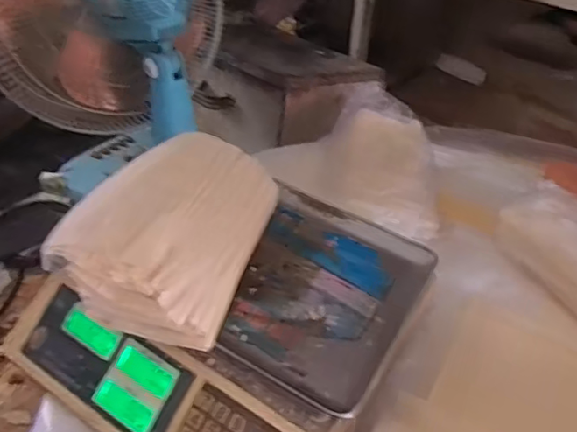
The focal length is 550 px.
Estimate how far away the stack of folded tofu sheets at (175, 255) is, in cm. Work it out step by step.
Opposite edges: (200, 132), (112, 329)
Real size ≈ 21.6 cm
Size in the image = sqrt((200 - 112)^2 + (329 - 132)^2) = 216 px
Distance from the camera = focal length * real size / size in the image = 550 * 21.6 / 216 = 55.0 cm
